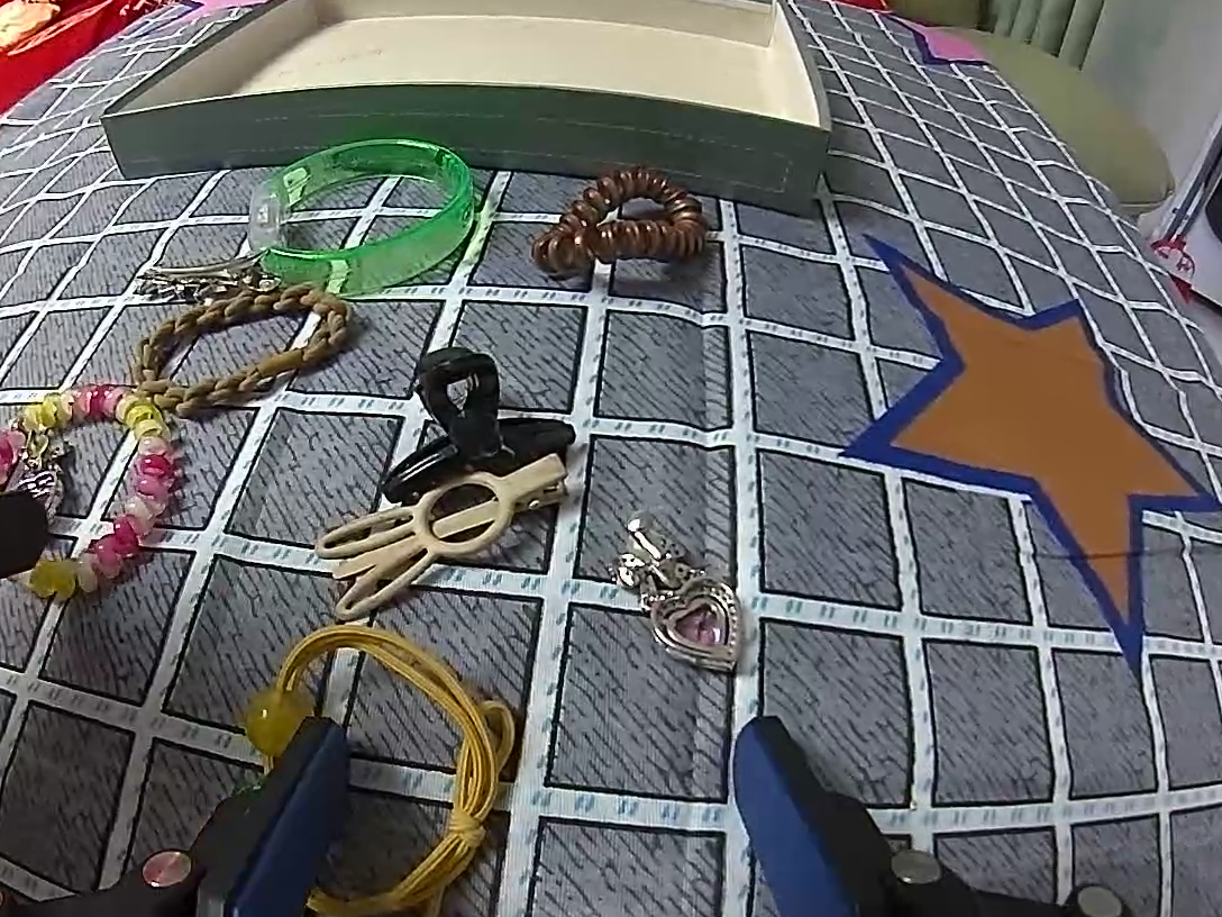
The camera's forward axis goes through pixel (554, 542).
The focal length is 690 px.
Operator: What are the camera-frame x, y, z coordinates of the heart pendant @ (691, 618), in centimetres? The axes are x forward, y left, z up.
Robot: (13.4, -3.0, -1.2)
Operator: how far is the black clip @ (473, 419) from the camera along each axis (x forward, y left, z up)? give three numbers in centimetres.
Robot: (14.3, 1.4, 2.9)
